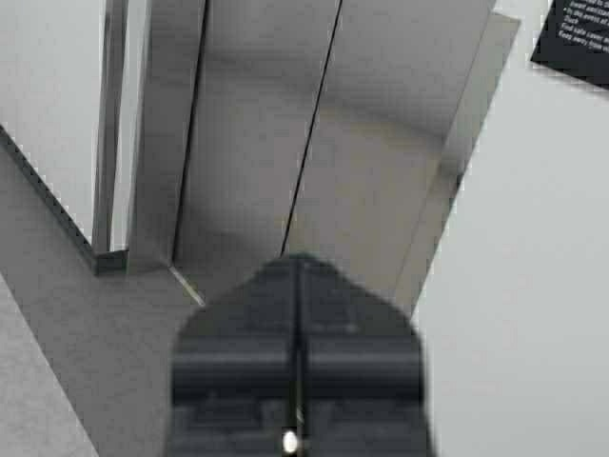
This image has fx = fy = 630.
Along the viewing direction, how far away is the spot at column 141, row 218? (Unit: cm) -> 206.1cm
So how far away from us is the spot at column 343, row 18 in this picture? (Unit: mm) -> 1405mm
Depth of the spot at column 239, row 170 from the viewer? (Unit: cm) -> 181.3cm
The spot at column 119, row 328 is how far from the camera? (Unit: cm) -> 188.7cm
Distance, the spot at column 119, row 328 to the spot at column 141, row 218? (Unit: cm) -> 38.2cm
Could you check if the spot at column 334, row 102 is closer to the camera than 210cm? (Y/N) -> Y
